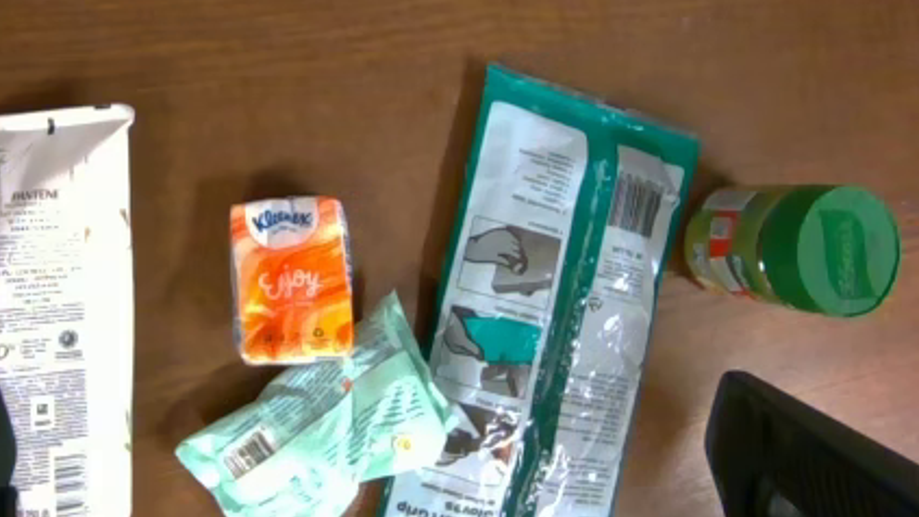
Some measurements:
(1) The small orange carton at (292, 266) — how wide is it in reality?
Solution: That'd be about 5.4 cm.
